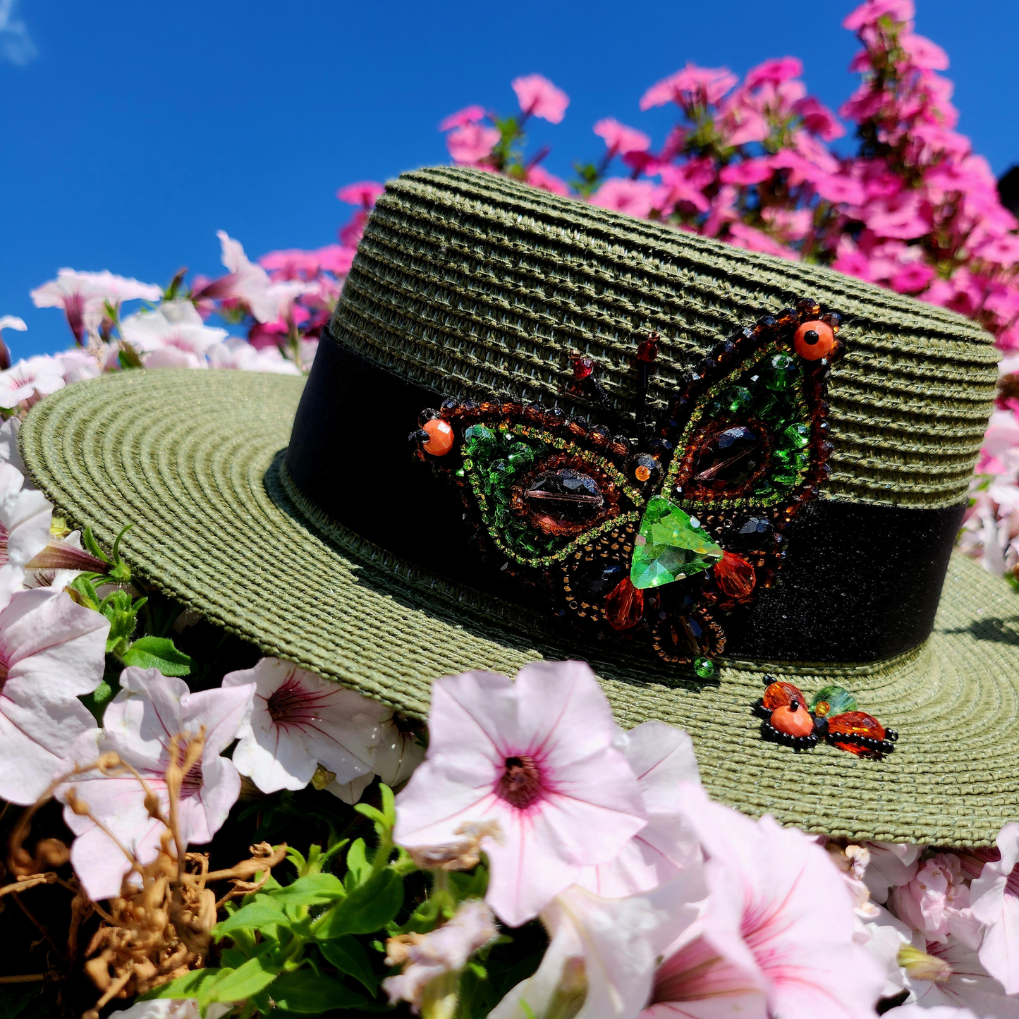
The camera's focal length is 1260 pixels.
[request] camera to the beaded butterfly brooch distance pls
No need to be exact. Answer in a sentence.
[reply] The beaded butterfly brooch is at a depth of 12 inches.
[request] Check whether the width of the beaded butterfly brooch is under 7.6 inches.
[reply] yes
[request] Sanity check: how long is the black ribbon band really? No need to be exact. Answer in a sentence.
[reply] The object referred to as the black ribbon band is roughly 7 inches long.
